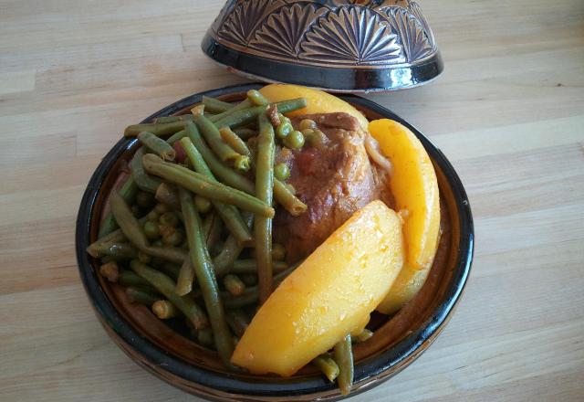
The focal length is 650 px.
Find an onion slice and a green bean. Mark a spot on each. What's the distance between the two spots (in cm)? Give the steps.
Onion slice: pixel (377, 154), depth ≈ 38.9 cm
Green bean: pixel (266, 197), depth ≈ 35.4 cm
Gap across the image ≈ 7.0 cm
Depth gap = 38.9 − 35.4 = 3.5 cm
Distance = √(gap across the image² + depth gap²) = √(7.0² + 3.5²) = 7.8 cm
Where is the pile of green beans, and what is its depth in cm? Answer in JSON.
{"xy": [208, 222], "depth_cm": 36.3}
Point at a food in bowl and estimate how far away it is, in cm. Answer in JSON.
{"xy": [271, 227], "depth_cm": 35.7}
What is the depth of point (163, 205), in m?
0.376
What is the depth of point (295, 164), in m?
0.383
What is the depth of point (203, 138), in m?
0.388
